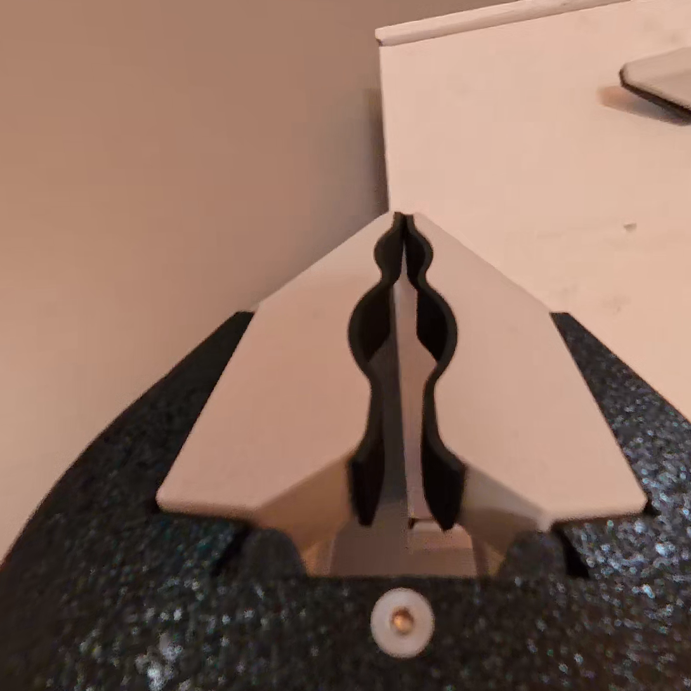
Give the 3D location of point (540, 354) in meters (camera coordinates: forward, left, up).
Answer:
(0.085, -0.034, -0.001)

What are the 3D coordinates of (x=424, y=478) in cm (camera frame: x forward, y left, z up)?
(8.2, -1.3, -2.0)

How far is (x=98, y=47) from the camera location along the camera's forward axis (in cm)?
16.8

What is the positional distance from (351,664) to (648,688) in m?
0.027

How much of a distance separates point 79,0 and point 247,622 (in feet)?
0.644

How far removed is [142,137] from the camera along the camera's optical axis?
0.170 metres

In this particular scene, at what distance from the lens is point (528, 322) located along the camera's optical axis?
0.300 ft

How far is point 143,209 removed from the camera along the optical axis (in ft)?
0.556

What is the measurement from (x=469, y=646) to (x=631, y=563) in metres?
0.022

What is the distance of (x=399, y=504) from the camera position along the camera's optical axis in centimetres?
18.9

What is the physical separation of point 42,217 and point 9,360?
0.042 metres

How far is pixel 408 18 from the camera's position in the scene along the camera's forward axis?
8.23 inches

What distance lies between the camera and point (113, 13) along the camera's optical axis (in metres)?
0.170

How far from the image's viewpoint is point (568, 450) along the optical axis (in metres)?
0.071

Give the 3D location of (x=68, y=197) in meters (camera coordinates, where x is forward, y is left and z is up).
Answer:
(0.163, 0.083, 0.047)

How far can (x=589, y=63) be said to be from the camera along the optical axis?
132 millimetres
